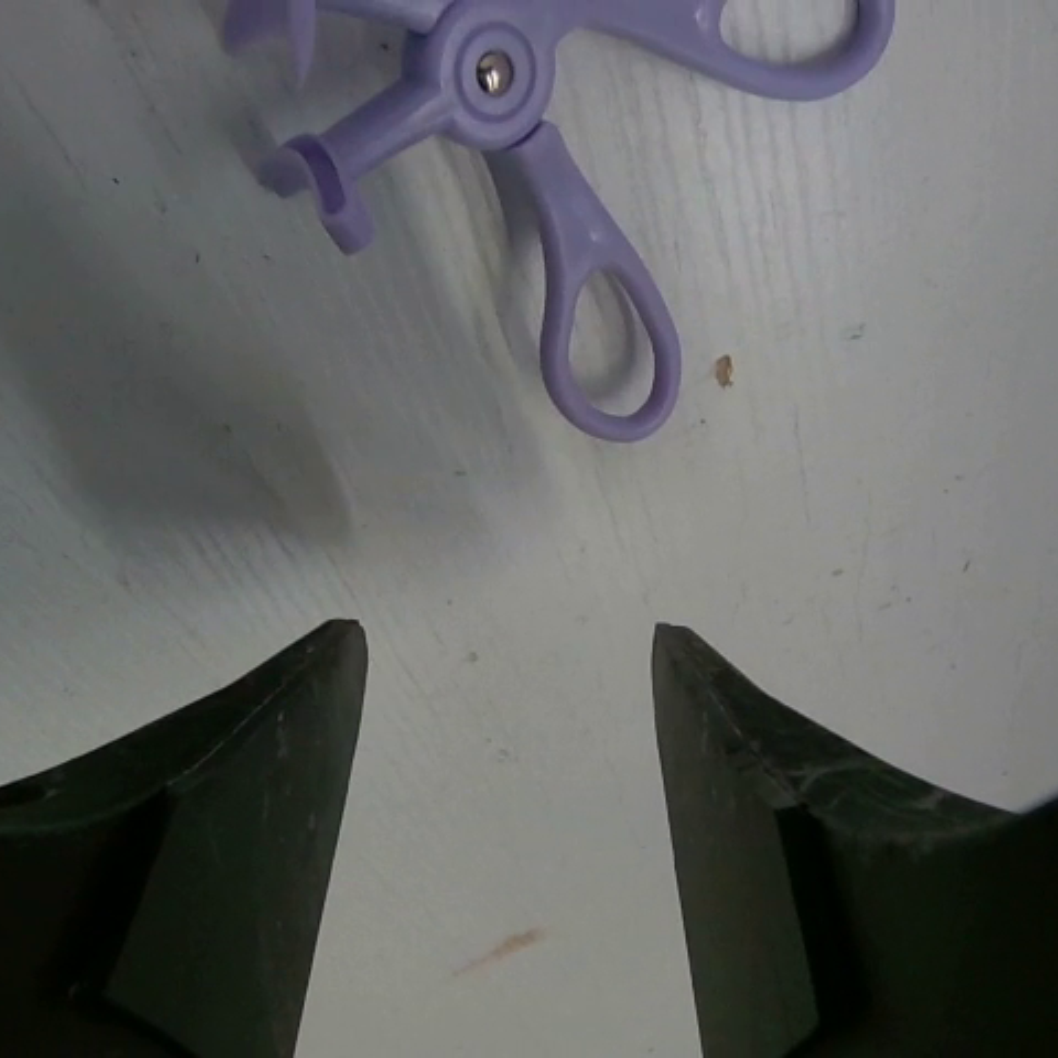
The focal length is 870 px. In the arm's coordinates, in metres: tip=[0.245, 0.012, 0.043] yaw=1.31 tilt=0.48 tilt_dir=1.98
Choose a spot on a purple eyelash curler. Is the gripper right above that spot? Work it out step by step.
Purple eyelash curler: pixel (474, 82)
Going straight down, the gripper lands at: (454, 546)
Gap right in the picture ≈ 0.002 m
Gap up in the picture ≈ 0.084 m
Picture right, in the arm's axes = (cos(yaw), sin(yaw)) = (cos(1.31), sin(1.31)) = (0.258, 0.966)
Picture up, in the arm's axes = (-sin(yaw), cos(yaw)) = (-0.966, 0.258)
Move = gap right · picture right + gap up · picture up = 0.002 · (0.258, 0.966) + 0.084 · (-0.966, 0.258) = (-0.081, 0.024) m
Target = tip + move = (0.245, 0.012) + (-0.081, 0.024) = (0.164, 0.036) m
Distance to move = √((-0.081)² + 0.024²) = 0.084 m
Lined up (within 0.02 m)? 0.084 ≥ 0.02, so no
